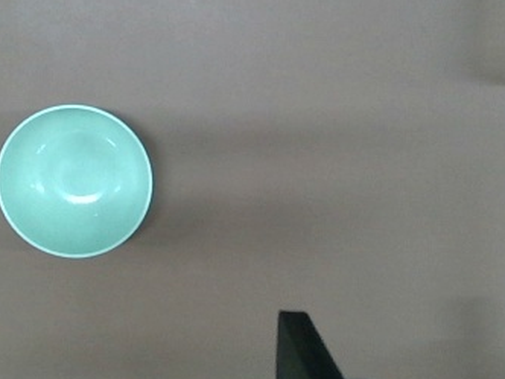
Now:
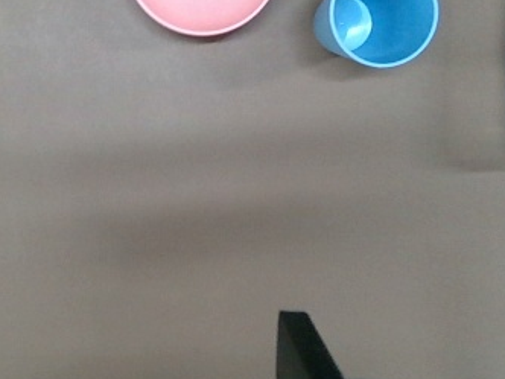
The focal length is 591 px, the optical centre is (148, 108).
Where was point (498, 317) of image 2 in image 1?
out of view
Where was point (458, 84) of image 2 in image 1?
out of view
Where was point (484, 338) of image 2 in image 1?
[496, 256]
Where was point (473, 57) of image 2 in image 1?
out of view
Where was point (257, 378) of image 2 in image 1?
[262, 284]
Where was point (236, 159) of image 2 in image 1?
[256, 56]
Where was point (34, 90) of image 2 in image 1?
out of view
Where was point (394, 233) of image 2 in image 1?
[414, 144]
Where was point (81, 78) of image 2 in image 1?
out of view
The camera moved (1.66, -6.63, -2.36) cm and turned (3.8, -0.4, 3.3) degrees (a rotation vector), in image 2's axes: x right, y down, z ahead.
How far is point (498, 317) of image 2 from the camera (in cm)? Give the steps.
In image 1: out of view, so can't triangulate
Estimated depth ≈ 57.0 cm
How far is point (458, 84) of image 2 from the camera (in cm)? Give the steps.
In image 1: out of view, so can't triangulate
Estimated depth ≈ 55.8 cm
